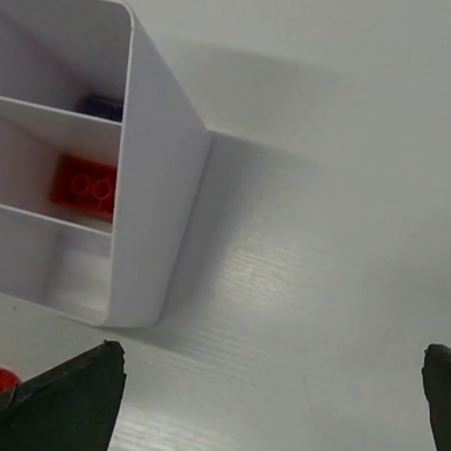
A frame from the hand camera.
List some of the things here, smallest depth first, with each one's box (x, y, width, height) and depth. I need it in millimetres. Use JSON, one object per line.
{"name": "red toy brick", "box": [51, 156, 66, 65], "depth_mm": 346}
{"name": "blue toy brick", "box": [78, 94, 46, 28], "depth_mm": 347}

